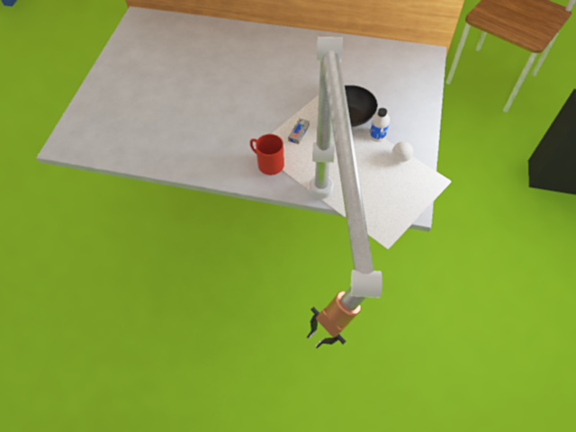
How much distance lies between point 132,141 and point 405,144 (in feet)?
2.967

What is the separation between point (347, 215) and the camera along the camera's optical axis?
1086mm

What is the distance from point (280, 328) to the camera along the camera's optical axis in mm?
2241

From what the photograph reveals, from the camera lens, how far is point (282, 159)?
5.055 ft

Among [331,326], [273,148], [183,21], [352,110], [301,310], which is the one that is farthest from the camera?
[301,310]

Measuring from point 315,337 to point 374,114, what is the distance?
1.094 meters

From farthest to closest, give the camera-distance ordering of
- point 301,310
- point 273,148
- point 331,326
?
1. point 301,310
2. point 273,148
3. point 331,326

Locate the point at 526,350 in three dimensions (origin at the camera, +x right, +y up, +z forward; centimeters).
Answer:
(104.9, -59.3, 216.7)

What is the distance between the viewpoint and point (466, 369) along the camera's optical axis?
2.130 meters

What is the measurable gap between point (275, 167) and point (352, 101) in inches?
15.87

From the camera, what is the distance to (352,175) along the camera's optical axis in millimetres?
1100

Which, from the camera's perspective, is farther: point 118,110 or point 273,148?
point 118,110

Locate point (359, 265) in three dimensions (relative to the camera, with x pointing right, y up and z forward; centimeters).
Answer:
(15.3, -10.7, 104.9)

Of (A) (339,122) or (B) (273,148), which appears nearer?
(A) (339,122)

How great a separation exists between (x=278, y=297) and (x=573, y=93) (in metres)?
1.649

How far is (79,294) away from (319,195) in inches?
57.07

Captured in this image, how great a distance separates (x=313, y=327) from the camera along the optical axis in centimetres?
117.3

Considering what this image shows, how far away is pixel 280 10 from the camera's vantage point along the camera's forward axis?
1903 mm

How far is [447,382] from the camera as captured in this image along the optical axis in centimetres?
210.4

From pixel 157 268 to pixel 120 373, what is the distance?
51.5cm

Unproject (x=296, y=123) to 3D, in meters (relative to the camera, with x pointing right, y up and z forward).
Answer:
(0.029, 0.311, 1.657)

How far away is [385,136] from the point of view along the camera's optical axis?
162.7 centimetres

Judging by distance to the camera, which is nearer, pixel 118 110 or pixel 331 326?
pixel 331 326
